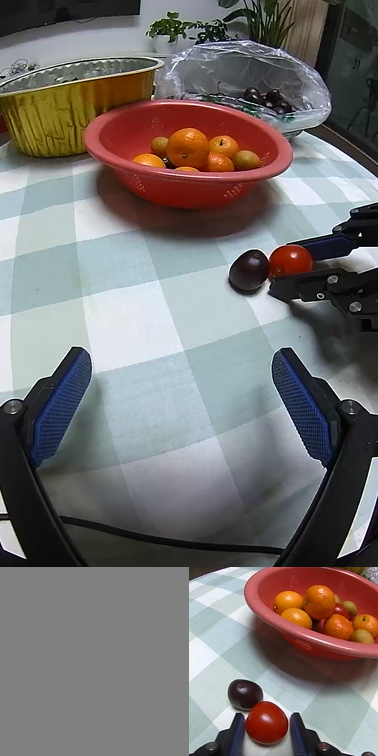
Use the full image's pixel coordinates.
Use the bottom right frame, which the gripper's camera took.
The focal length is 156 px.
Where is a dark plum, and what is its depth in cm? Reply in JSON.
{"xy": [244, 694], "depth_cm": 12.0}
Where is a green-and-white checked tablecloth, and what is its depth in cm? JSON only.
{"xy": [195, 644], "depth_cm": 18.3}
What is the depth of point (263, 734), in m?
0.103
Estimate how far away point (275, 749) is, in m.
0.117
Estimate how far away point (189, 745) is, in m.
0.120
